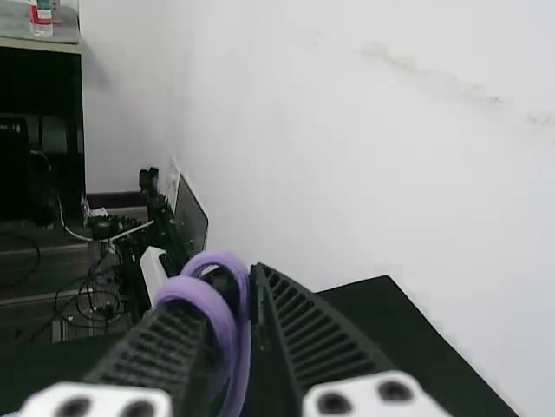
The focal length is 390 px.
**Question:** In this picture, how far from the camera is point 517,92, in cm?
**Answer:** 32.0 cm

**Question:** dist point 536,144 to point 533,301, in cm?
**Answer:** 12.8 cm

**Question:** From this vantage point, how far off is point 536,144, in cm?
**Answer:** 31.1 cm

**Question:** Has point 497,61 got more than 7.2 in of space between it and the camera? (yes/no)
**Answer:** yes

